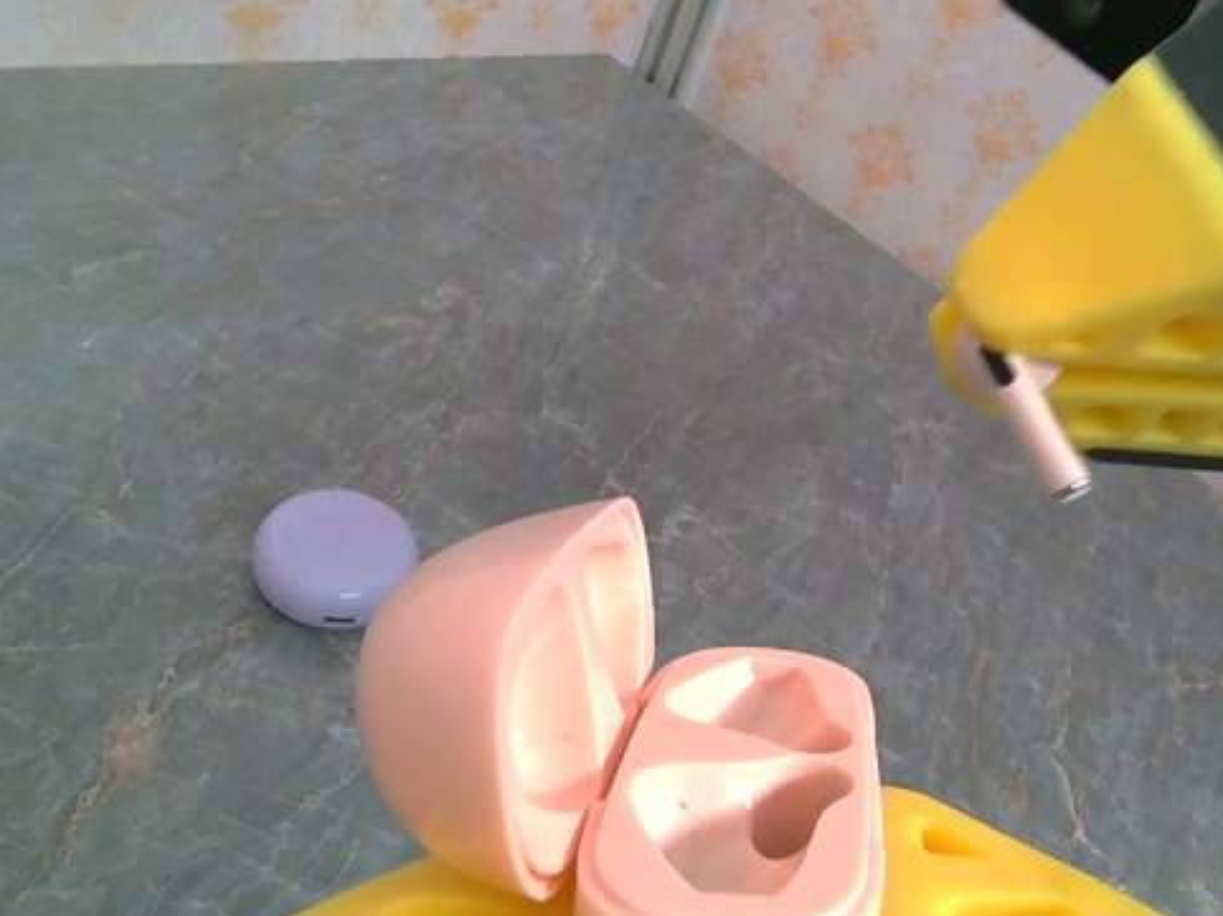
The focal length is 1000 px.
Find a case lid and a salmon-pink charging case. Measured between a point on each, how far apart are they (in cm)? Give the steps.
Case lid: pixel (508, 655), depth ≈ 6.2 cm
Salmon-pink charging case: pixel (706, 790), depth ≈ 7.5 cm
Offset across the image ≈ 1.7 cm
Depth offset = 7.5 − 6.2 = 1.3 cm
Total distance = √(offset across the image² + depth offset²) = √(1.7² + 1.3²) = 2.1 cm
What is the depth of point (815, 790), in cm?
7.7
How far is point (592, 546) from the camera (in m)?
0.09
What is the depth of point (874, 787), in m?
0.08
